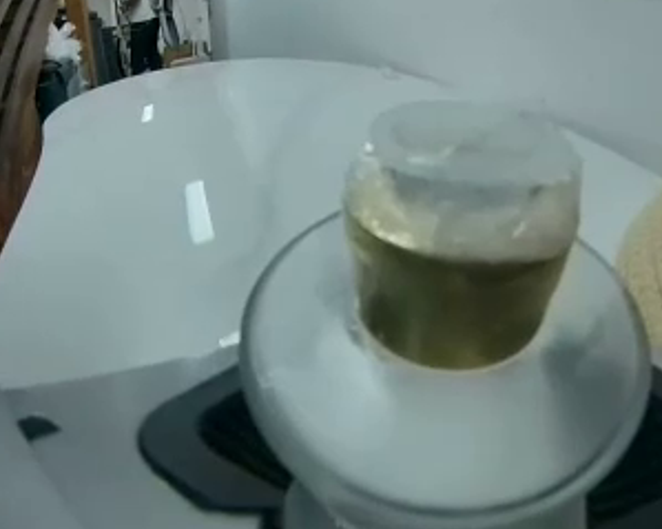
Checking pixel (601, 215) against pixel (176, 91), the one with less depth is pixel (601, 215).
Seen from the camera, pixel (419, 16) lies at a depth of 459 millimeters.
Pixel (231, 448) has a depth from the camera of 86 millimeters.
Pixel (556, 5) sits 244 millimeters from the camera.
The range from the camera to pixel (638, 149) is 235 millimeters.
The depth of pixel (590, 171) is 234 millimeters.
